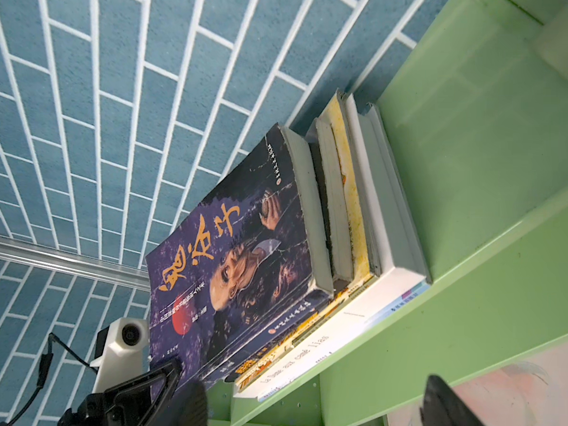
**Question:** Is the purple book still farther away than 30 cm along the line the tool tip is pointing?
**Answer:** no

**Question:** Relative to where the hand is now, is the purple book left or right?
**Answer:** left

